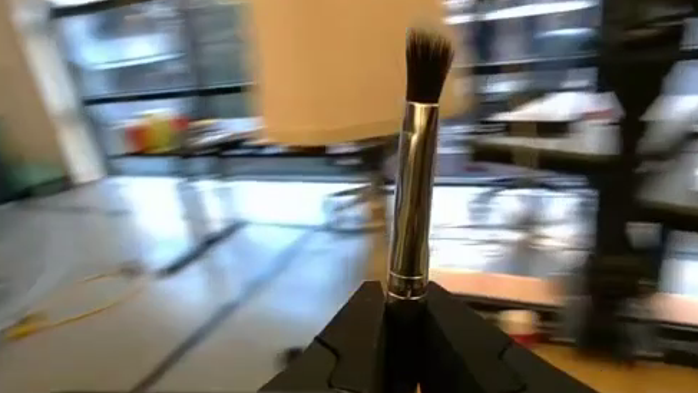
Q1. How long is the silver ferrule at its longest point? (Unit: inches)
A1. 1.4

